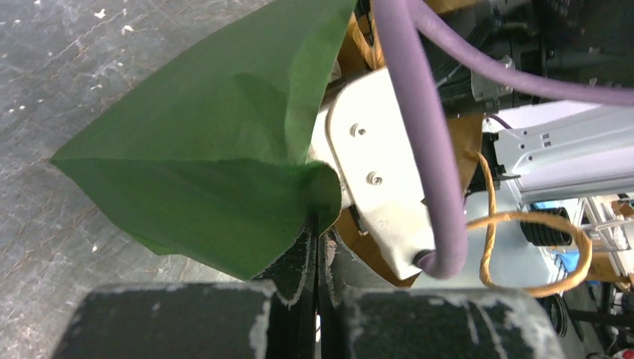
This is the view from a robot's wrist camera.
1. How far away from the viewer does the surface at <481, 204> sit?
about 68.5 cm
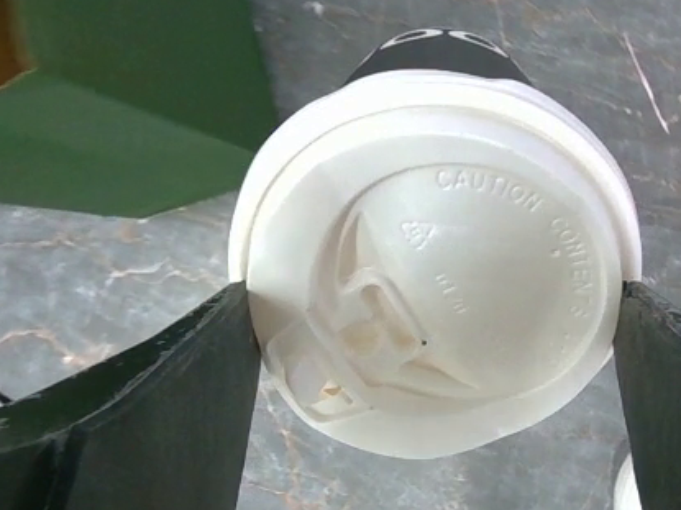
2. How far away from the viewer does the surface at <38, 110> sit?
about 24.4 cm
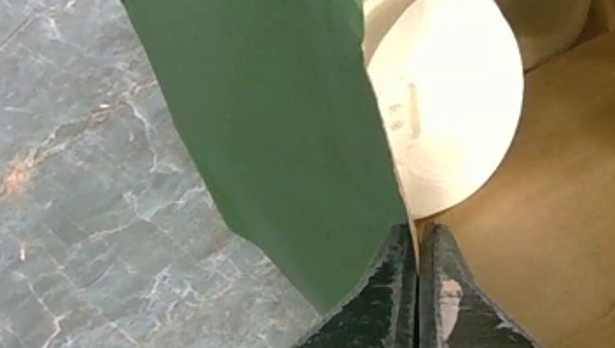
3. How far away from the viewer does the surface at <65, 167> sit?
about 38.3 cm
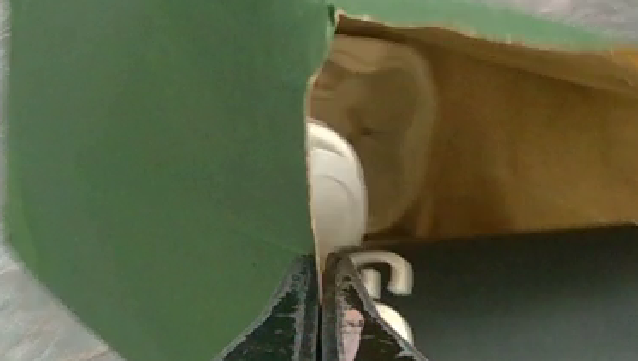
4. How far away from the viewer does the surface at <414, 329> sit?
about 17.1 cm
